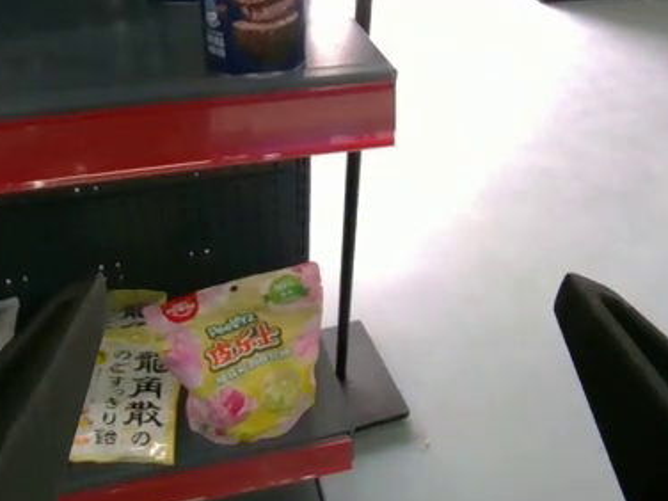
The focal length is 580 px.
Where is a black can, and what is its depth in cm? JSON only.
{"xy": [263, 55], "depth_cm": 35.1}
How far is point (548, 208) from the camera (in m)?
1.965
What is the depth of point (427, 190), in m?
2.011
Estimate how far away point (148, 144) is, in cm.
34.5
